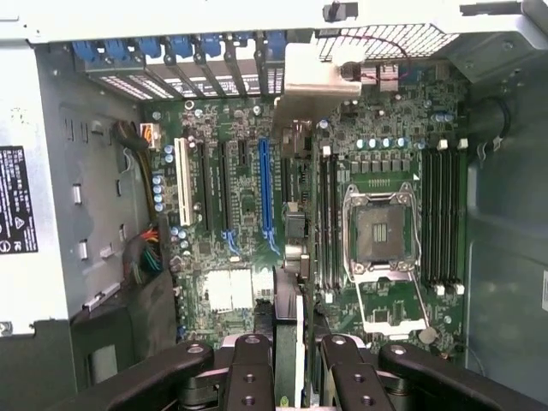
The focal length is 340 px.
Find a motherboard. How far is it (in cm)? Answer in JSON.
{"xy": [373, 199], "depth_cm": 34.3}
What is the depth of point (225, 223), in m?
0.343
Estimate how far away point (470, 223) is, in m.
0.344
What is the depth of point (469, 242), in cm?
34.6
